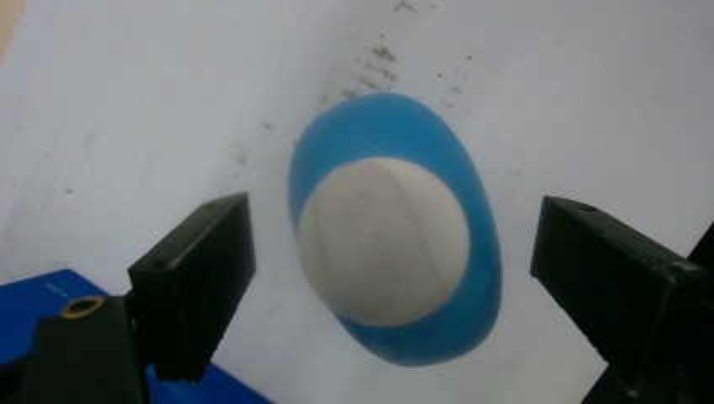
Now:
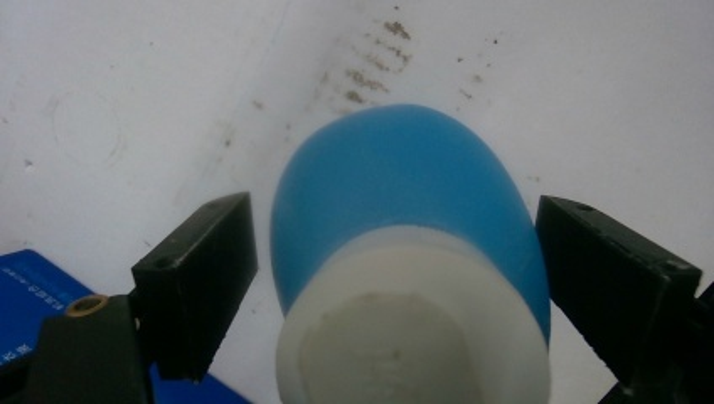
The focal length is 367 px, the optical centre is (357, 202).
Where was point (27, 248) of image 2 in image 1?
[66, 268]
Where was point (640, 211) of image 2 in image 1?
[613, 196]
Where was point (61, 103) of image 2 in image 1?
[97, 136]
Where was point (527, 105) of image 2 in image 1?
[502, 109]
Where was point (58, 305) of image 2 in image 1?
hidden
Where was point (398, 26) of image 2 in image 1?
[384, 50]
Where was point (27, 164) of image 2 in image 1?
[67, 192]
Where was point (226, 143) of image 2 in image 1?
[241, 161]
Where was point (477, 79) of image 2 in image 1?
[456, 91]
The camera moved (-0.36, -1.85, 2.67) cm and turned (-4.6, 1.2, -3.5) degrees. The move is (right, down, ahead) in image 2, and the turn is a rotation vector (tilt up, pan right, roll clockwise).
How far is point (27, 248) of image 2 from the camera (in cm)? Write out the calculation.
Same point in image 1: (66, 268)
Lens distortion: small
Corrected for the turn = (66, 268) rotated by (4.6, -1.2, 3.5) degrees = (53, 221)
Disparity in y = 221 - 248 = -27 px
Pixels from centre = 221 - 202 = 19 px
Depth = (focal length * move down - pixels from centre * move ahead) / disparity = (367 * (-1.85) - 19 * 2.67) / (-27) = (-678.95 - 50.73) / (-27) = -729.68 / (-27) = 27.0 cm
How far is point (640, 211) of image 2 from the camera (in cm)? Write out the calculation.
Same point in image 1: (613, 196)
Lens distortion: small
Corrected for the turn = (613, 196) rotated by (4.6, -1.2, 3.5) degrees = (603, 182)
Disparity in x = 603 - 640 = -37 px
Pixels from centre = 603 - 357 = 246 px
Depth = (focal length * move right - pixels from centre * move ahead) / disparity = (367 * (-0.36) - 246 * 2.67) / (-37) = (-132.12 - 656.82) / (-37) = -788.94 / (-37) = 21.3 cm
